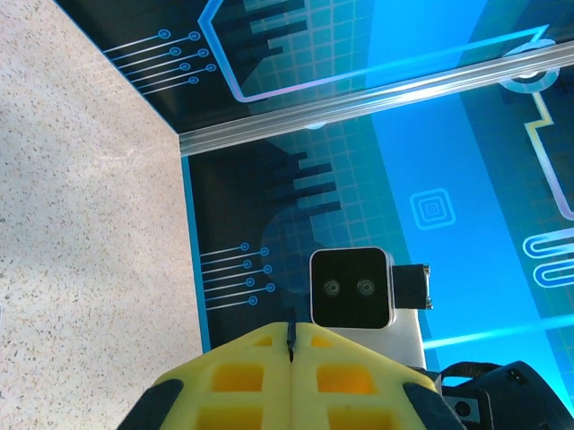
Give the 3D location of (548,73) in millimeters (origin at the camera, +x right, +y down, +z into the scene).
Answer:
(543, -292, 716)

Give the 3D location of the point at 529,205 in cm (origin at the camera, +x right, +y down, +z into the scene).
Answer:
(46.3, -1.7, 66.0)

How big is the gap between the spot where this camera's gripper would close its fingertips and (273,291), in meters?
0.613

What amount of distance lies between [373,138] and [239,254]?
37.3cm

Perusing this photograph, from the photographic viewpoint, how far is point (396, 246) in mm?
679

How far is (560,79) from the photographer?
710mm

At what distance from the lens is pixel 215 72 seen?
60.8 cm

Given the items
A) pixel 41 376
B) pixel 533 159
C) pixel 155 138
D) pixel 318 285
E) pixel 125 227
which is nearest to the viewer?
pixel 318 285

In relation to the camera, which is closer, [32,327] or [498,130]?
[32,327]

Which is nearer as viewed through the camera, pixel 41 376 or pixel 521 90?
pixel 41 376

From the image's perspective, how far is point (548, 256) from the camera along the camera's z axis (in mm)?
632

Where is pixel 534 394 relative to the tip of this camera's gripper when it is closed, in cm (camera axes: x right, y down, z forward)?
(13.5, 6.6, 9.8)

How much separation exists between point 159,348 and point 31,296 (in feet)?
0.716

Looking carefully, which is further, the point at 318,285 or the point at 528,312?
the point at 528,312

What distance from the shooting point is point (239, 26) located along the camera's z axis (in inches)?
20.67

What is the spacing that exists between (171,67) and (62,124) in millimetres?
259

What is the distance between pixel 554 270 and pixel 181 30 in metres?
0.750

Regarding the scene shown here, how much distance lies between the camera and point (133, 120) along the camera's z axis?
541 mm

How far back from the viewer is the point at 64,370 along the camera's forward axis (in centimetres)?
30.6

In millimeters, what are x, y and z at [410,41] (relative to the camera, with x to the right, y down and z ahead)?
(223, -313, 626)

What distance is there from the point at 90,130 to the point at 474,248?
2.172 ft

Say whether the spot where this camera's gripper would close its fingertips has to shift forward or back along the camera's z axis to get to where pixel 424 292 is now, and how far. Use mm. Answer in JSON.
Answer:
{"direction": "forward", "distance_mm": 86}

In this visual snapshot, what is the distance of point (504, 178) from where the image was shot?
679mm

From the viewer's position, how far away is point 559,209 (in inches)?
25.56

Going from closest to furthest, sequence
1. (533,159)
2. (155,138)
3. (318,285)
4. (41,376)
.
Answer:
1. (318,285)
2. (41,376)
3. (155,138)
4. (533,159)

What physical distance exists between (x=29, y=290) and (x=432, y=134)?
2.346ft

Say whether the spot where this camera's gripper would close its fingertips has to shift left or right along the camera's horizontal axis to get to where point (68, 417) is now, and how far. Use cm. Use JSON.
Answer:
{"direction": "left", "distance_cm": 19.0}
